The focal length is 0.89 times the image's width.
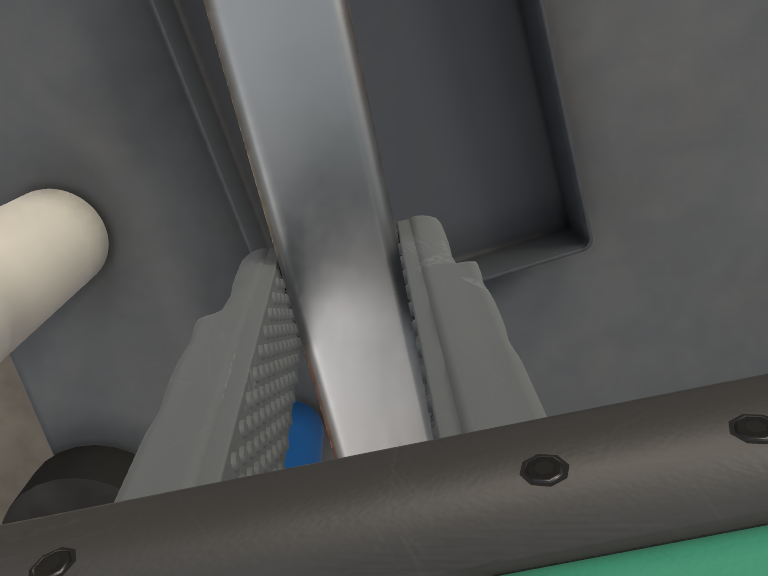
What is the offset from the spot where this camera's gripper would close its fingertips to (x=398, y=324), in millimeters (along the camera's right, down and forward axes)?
(13, 13, -12)

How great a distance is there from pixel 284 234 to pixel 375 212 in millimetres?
22

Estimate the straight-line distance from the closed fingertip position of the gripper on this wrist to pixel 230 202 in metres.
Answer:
0.27

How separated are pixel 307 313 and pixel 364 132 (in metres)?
0.05

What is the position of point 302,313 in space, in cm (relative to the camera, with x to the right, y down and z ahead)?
(-2.0, 0.6, 17.1)

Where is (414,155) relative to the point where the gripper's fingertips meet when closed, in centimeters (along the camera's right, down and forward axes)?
(3.1, -8.9, 29.5)

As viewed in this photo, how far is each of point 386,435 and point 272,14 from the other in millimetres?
108

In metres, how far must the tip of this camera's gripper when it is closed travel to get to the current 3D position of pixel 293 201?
0.03

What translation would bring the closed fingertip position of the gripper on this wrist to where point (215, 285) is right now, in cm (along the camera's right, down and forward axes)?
(-11.6, 0.2, 32.6)

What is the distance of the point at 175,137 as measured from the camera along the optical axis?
473 millimetres

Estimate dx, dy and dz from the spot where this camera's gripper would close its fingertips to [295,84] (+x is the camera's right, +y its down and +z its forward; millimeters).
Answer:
(-10, -40, -36)

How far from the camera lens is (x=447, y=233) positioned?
0.50 metres

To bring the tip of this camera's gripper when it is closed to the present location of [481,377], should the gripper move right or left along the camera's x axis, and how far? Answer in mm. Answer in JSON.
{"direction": "right", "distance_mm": 24}

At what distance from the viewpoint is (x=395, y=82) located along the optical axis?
463mm

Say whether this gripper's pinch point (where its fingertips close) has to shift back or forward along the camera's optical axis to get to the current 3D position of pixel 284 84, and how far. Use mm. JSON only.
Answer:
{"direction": "back", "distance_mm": 36}

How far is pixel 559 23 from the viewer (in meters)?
0.46

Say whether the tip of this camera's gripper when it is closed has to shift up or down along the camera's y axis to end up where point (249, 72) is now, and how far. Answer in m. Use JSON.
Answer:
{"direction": "up", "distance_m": 0.043}

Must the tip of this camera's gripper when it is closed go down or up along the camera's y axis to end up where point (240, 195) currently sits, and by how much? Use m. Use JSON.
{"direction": "up", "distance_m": 0.059}

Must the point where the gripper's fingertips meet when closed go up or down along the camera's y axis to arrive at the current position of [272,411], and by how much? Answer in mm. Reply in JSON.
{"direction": "down", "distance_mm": 27}

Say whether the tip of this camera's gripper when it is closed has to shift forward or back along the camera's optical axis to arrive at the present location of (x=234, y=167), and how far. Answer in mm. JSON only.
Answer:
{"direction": "forward", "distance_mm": 287}
